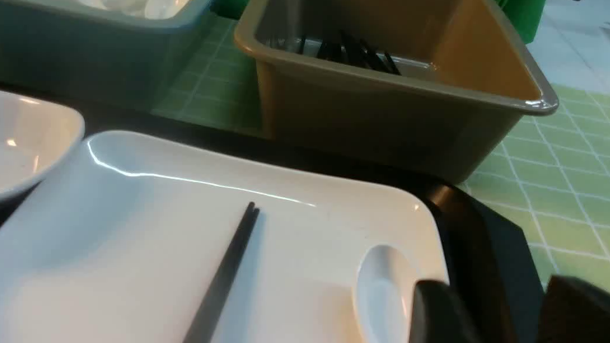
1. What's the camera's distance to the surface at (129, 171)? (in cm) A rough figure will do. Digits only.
34
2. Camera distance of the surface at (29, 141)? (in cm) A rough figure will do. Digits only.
34
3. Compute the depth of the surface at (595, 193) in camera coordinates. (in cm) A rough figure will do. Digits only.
44
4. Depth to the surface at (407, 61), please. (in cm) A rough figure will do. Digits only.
62
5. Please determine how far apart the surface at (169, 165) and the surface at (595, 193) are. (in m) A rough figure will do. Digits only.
0.34
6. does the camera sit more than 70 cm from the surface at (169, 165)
nope
